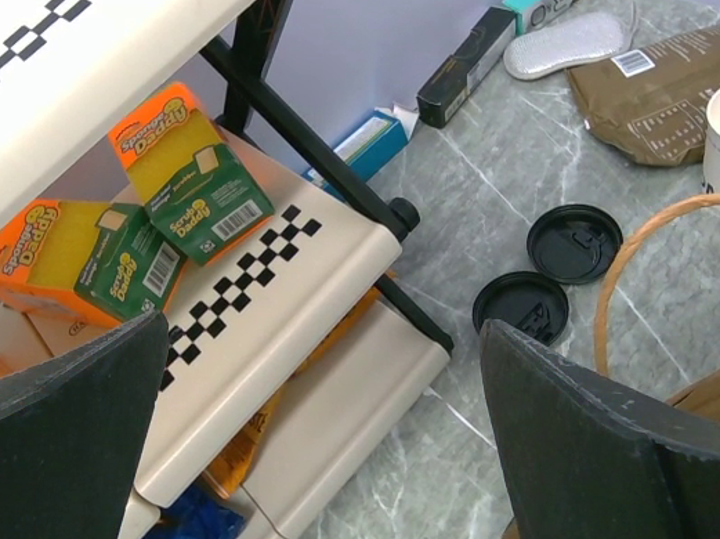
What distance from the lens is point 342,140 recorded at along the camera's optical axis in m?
0.717

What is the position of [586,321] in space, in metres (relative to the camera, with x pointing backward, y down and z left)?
(-0.530, 0.050, -0.220)

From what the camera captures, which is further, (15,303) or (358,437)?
(358,437)

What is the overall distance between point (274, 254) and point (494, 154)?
38.4 centimetres

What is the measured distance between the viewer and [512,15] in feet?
2.389

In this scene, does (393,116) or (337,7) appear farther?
(393,116)

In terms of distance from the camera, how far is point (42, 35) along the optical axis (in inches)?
8.68

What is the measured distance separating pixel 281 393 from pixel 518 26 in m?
0.576

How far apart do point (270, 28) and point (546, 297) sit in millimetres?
382

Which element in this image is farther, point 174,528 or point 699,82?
point 699,82

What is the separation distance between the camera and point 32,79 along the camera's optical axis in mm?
203

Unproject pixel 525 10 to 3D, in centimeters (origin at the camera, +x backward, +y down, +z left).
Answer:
(-72.7, -34.9, -22.3)

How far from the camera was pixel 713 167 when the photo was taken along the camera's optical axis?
507 mm

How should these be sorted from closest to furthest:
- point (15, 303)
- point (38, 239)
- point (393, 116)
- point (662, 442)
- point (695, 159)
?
1. point (662, 442)
2. point (38, 239)
3. point (15, 303)
4. point (695, 159)
5. point (393, 116)

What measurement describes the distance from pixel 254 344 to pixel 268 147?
0.355 metres

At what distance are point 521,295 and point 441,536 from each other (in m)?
0.242

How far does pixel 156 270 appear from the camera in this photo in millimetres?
384

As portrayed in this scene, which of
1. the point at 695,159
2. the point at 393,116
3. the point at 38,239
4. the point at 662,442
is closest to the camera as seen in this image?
the point at 662,442

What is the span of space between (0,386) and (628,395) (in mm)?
108

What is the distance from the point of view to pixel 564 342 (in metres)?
0.526

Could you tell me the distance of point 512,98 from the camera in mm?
707

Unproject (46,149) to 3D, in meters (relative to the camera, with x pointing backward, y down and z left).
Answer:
(-0.189, -0.043, 0.113)

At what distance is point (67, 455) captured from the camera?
0.095 m
